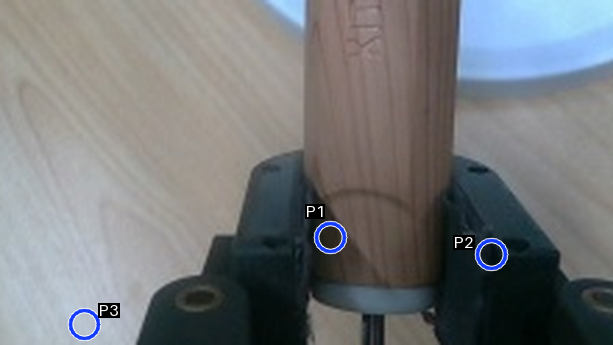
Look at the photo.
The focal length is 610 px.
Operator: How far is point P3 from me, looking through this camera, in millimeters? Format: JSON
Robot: {"answer_mm": 192}
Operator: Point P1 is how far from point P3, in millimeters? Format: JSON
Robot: {"answer_mm": 129}
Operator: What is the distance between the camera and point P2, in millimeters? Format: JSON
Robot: {"answer_mm": 76}
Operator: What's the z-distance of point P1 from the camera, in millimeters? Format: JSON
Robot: {"answer_mm": 94}
